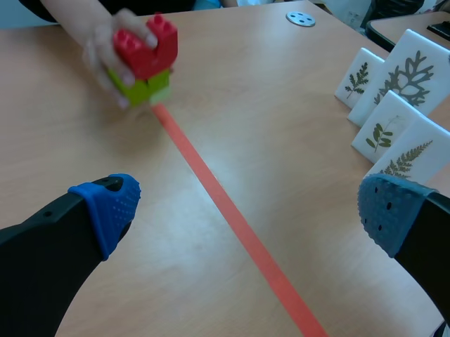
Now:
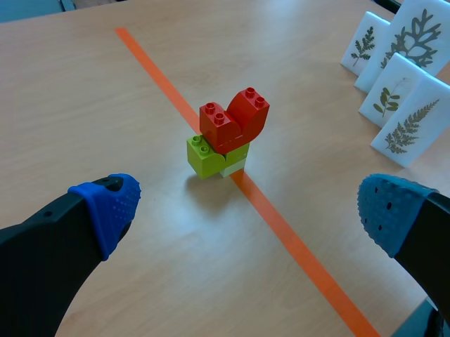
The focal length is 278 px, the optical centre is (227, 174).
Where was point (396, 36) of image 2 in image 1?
[390, 73]
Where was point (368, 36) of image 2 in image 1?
[362, 71]
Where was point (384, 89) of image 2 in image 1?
[378, 125]
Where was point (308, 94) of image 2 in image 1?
[301, 124]
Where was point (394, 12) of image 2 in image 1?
[389, 50]
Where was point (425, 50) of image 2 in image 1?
[417, 90]
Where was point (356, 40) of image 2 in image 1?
[351, 74]
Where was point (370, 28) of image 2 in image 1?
[365, 64]
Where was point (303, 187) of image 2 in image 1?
[292, 222]
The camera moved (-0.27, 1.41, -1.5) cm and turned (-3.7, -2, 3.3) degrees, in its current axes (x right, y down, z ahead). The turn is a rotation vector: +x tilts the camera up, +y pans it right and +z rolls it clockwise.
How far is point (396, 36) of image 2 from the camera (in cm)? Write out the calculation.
Same point in image 1: (390, 73)
Lens distortion: small
Without the rotation = (390, 73) rotated by (3.7, 2, -3.3) degrees = (401, 40)
Disparity in x = 401 - 396 = 5 px, too small to triangulate
Depth by eye ~ 38.7 cm
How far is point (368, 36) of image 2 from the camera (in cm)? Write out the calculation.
Same point in image 1: (362, 71)
Lens distortion: small
Without the rotation = (362, 71) rotated by (3.7, 2, -3.3) degrees = (371, 40)
Disparity in y = 40 - 36 = 4 px, too small to triangulate
Depth by eye ~ 44.1 cm
